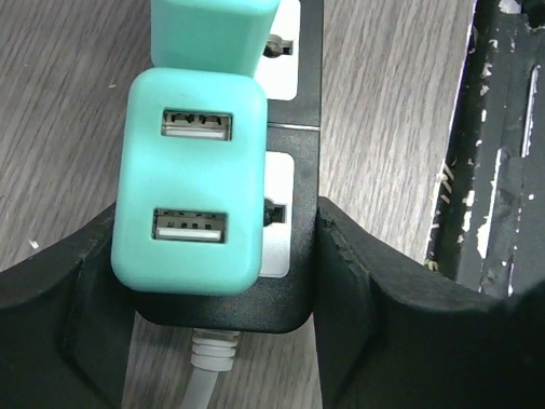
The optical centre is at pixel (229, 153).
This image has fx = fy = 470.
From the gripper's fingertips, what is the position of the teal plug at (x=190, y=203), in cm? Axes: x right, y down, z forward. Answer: (-0.4, -0.9, -7.1)
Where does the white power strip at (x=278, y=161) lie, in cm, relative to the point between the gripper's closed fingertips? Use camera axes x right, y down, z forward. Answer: (1.6, -1.6, -2.1)
